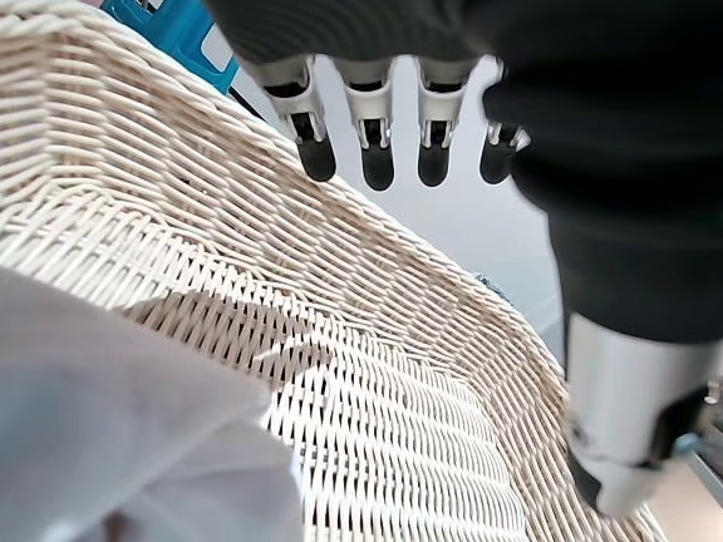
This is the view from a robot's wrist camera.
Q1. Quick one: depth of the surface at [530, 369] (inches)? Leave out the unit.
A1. 12.0

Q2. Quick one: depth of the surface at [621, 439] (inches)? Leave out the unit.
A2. 2.7

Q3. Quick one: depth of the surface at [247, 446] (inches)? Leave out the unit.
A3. 4.1

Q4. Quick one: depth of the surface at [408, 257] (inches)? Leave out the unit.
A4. 10.1

